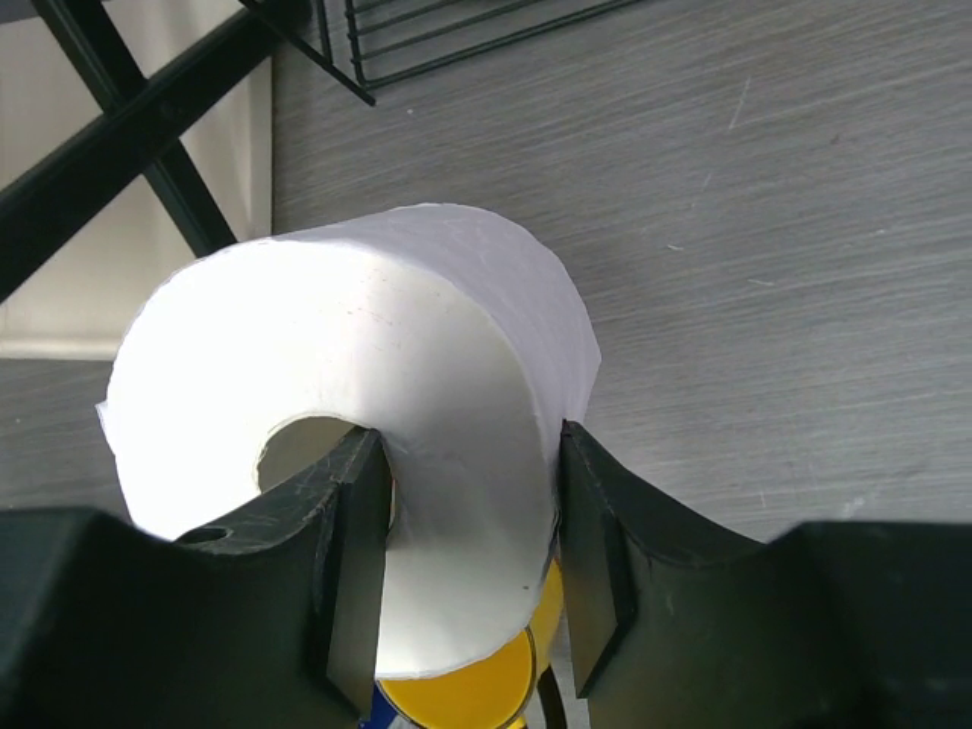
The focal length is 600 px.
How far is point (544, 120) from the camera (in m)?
0.344
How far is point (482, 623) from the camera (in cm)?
13.5
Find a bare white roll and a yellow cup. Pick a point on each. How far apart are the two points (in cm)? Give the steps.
Bare white roll: pixel (427, 325), depth: about 11.6 cm
Yellow cup: pixel (483, 694), depth: about 29.2 cm
Difference in the image plane: about 17.1 cm
Depth difference = 29.2 - 11.6 = 17.6 cm
Total distance = sqrt(difference in the image plane^2 + depth difference^2) = sqrt(17.1^2 + 17.6^2) = 24.5 cm
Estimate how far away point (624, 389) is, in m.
0.334
